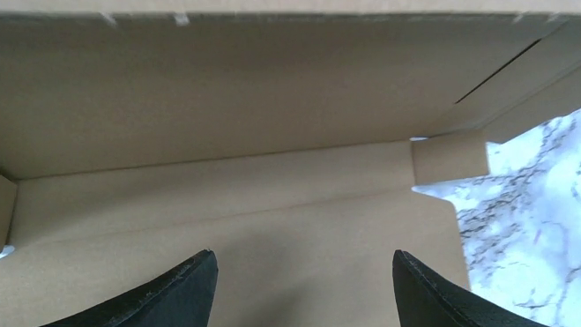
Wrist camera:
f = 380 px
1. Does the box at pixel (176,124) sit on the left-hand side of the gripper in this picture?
yes
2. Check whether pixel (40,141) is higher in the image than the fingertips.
yes
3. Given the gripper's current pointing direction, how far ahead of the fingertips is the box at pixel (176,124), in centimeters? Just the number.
3.1
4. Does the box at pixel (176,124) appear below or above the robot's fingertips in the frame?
above
